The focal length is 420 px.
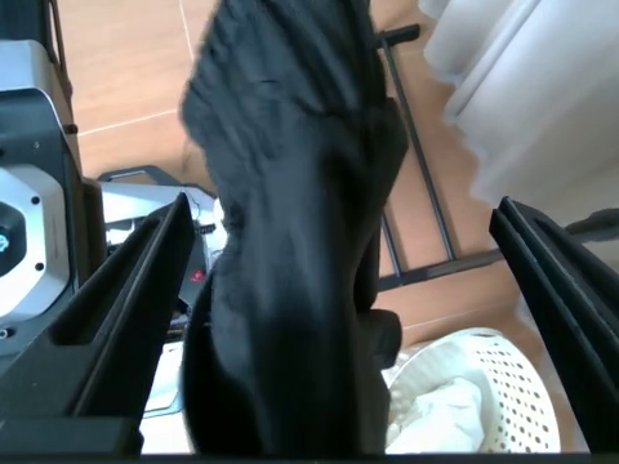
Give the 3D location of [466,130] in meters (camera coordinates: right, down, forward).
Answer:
(0.510, -0.328, 1.332)

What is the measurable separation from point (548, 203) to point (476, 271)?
0.327 metres

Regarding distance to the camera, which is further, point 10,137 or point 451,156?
point 451,156

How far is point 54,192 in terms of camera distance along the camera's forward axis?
15.59 inches

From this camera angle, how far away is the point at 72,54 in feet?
4.480

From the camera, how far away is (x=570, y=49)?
81.7 centimetres

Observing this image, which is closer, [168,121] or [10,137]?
[10,137]

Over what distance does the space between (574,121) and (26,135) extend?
95.1 centimetres

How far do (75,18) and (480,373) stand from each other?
5.681 feet

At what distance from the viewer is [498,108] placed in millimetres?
1129

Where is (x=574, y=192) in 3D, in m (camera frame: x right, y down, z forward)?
(0.605, -0.089, 0.926)

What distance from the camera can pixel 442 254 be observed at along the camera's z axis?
1.288 m

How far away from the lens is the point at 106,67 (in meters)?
1.367

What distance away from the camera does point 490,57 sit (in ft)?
3.363

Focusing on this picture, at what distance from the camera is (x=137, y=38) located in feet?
4.550

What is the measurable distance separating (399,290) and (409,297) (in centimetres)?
3.7

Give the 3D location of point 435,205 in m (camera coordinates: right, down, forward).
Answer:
(0.401, -0.082, 1.308)

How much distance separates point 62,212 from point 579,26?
0.914 metres

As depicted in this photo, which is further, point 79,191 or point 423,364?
point 423,364

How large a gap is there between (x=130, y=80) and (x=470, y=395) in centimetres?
144.4

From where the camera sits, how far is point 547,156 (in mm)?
979
